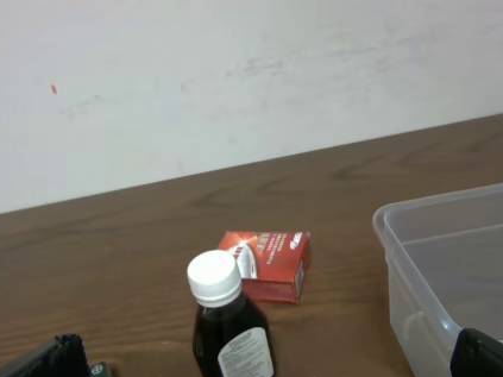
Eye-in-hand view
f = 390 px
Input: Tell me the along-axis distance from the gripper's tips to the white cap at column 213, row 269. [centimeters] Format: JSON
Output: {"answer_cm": 11.5}
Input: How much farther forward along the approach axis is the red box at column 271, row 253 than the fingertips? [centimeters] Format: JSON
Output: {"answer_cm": 22.9}
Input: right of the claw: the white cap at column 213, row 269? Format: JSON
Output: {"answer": false}
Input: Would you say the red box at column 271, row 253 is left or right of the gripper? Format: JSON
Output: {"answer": "right"}
